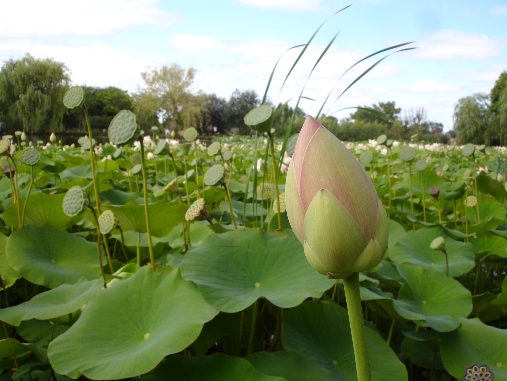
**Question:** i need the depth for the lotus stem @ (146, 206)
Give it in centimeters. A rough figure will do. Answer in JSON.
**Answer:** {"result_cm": 114}

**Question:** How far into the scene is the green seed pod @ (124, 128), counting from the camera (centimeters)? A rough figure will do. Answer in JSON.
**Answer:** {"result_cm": 106}

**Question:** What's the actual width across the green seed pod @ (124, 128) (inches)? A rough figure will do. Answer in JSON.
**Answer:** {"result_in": 4}

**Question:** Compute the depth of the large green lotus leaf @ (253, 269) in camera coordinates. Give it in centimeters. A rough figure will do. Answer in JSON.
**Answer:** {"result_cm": 115}

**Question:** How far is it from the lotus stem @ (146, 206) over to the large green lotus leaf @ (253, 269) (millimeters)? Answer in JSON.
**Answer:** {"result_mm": 347}

